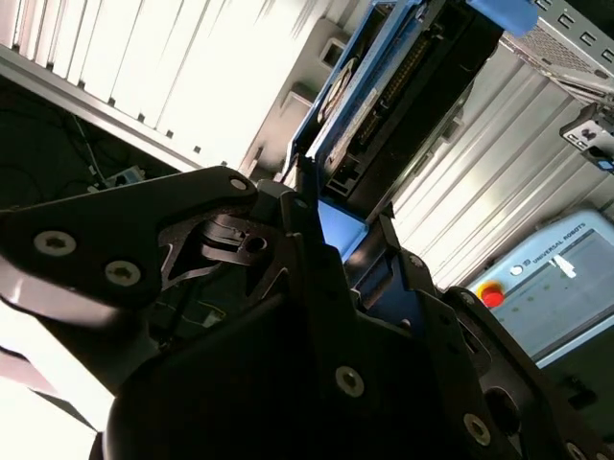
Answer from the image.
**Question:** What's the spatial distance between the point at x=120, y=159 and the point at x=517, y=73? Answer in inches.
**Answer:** A straight line from the point at x=120, y=159 to the point at x=517, y=73 would be 51.2 inches long.

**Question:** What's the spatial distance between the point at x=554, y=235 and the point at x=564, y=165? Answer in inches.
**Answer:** A straight line from the point at x=554, y=235 to the point at x=564, y=165 would be 3.7 inches long.

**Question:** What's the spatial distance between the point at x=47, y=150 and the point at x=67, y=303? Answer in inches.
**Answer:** A straight line from the point at x=47, y=150 to the point at x=67, y=303 would be 62.9 inches long.

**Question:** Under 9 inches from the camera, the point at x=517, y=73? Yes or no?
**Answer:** no

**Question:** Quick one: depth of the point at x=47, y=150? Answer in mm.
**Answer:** The point at x=47, y=150 appears at a camera distance of 1356 millimeters.

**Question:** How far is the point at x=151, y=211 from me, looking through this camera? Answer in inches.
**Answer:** The camera is separated from the point at x=151, y=211 by 3.3 inches.

